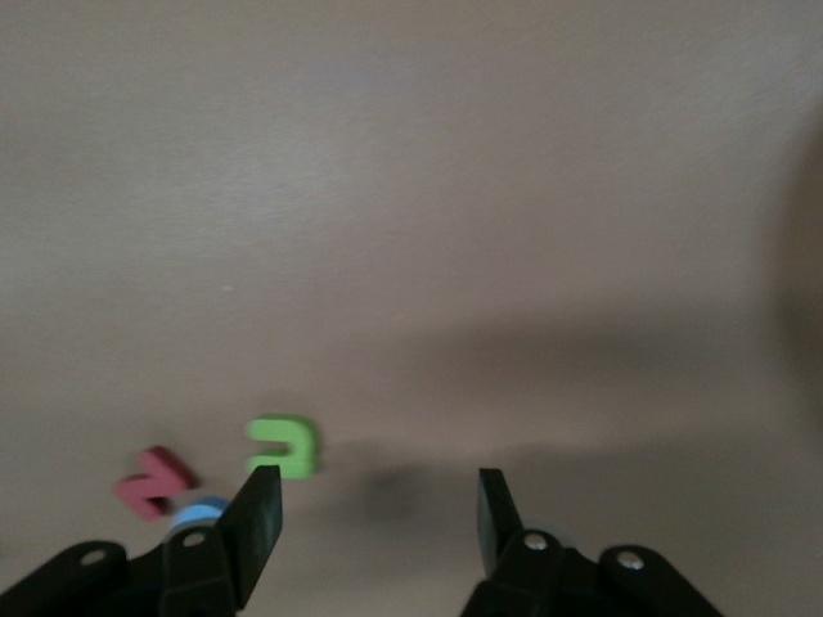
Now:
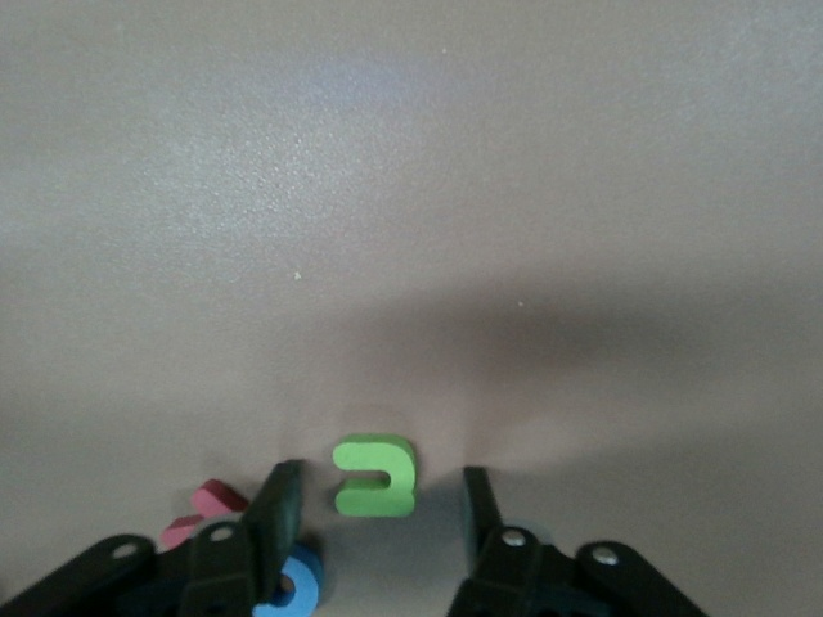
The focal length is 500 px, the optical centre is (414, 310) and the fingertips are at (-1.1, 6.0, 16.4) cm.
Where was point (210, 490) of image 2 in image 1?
[152, 452]
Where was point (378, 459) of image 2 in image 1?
[284, 433]
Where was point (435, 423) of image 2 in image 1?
[336, 406]
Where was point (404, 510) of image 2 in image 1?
[304, 474]
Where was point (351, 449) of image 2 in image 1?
[261, 424]
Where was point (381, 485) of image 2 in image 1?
[286, 454]
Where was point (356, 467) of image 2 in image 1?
[265, 438]
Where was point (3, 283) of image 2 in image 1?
out of view
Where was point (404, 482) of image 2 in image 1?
[305, 452]
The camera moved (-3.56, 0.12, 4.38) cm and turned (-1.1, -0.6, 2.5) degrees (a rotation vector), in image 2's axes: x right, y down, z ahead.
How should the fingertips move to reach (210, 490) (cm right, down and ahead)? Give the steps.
In image 1: (152, 452)
Lens distortion: small
Corrected for the turn = (152, 452) rotated by (1.1, 0.6, -2.5) degrees = (166, 452)
Disparity in x = 166 - 210 = -44 px
Pixels from centre = 166 - 414 = -248 px
Depth = (focal length * move right - pixels from centre * move ahead) / disparity = (500 * (-3.56) - (-248) * 4.38) / (-44) = (-1780 - (-1086.24)) / (-44) = -693.76 / (-44) = 15.8 cm
Right of the camera = (x - centre x) * depth / focal length = (210 - 414) * 15.8 / 500 = -6.4 cm
Down from the camera = (y - centre y) * depth / focal length = (490 - 310) * 15.8 / 500 = 5.7 cm
Offset = (right, down, depth) - fingertips = (-6.4, 5.7, 15.8) - (-1.1, 6.0, 16.4) = (-5.3, -0.3, -0.6) cm
If I closed now, would that point be between the fingertips? no
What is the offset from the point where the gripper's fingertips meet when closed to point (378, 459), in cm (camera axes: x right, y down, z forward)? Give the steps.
In image 1: (284, 433)
Lens distortion: small
Corrected for the turn = (284, 433) rotated by (1.1, 0.6, -2.5) degrees = (295, 428)
Disparity in x = 295 - 378 = -83 px
Pixels from centre = 295 - 414 = -119 px
Depth = (focal length * move right - pixels from centre * move ahead) / disparity = (500 * (-3.56) - (-119) * 4.38) / (-83) = (-1780 - (-521.22)) / (-83) = -1258.78 / (-83) = 15.2 cm
Right of the camera = (x - centre x) * depth / focal length = (378 - 414) * 15.2 / 500 = -1.1 cm
Down from the camera = (y - centre y) * depth / focal length = (459 - 310) * 15.2 / 500 = 4.5 cm
Offset = (right, down, depth) - fingertips = (-1.1, 4.5, 15.2) - (-1.1, 6.0, 16.4) = (0.0, -1.5, -1.2) cm
If I closed now, would that point be between the fingertips? maybe
